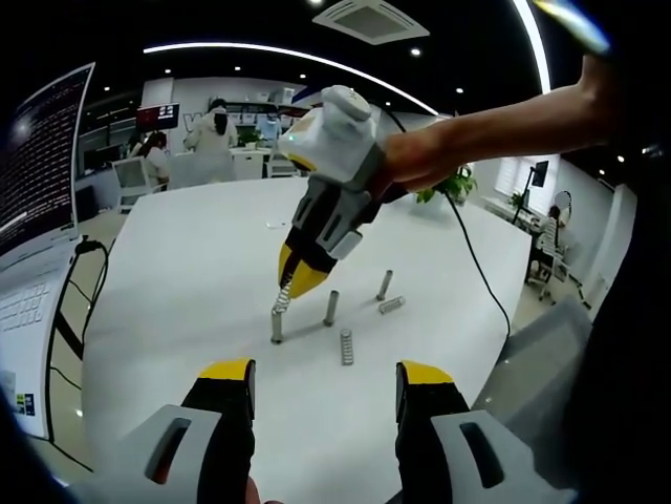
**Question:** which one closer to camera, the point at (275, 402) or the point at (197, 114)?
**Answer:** The point at (275, 402).

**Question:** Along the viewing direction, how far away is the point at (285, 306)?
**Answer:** Around 0.245 m.

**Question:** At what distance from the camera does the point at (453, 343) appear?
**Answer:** Around 0.305 m.

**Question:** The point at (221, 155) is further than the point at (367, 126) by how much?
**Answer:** Around 0.981 m.

